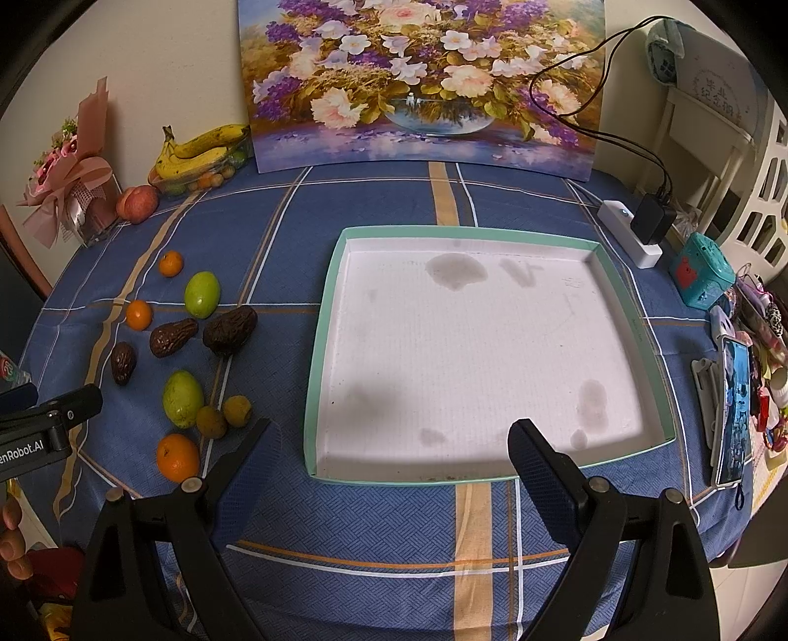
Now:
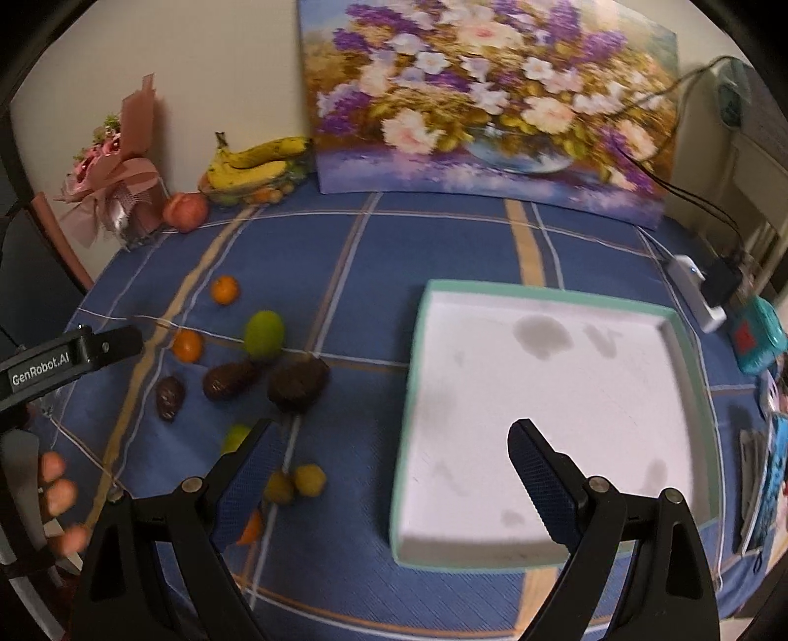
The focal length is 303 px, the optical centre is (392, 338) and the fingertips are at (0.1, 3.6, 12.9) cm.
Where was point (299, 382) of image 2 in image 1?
[230, 327]
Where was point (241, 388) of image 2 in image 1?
[181, 341]
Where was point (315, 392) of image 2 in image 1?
[244, 335]
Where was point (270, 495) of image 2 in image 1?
[203, 430]
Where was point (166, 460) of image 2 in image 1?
[121, 420]
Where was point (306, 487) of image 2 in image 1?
[233, 416]
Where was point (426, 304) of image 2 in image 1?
[340, 251]
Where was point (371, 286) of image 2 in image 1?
[295, 244]
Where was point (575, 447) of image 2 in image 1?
[498, 368]
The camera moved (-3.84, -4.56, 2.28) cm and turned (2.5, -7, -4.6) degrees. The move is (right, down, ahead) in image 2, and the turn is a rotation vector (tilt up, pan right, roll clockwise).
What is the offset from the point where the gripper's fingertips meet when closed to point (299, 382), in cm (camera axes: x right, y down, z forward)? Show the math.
Same point in image 1: (230, 327)
Lens distortion: too large to triangulate
Depth by eye ≈ 22.9 cm
Right of the camera ≈ -7.3 cm
Down from the camera ≈ 3.4 cm
From the fingertips = (right, down, depth) - fingertips = (-7.3, 3.4, 22.9) - (0.1, 3.6, 12.9) = (-7.4, -0.2, 10.0) cm
Would closing now pinch that exact spot? no
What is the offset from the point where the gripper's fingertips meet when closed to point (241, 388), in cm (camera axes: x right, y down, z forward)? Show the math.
Same point in image 1: (181, 341)
Lens distortion: too large to triangulate
Depth by eye ≈ 24.6 cm
Right of the camera ≈ -13.7 cm
Down from the camera ≈ 4.5 cm
From the fingertips = (right, down, depth) - fingertips = (-13.7, 4.5, 24.6) - (0.1, 3.6, 12.9) = (-13.8, 0.9, 11.7) cm
Would closing now pinch that exact spot? no
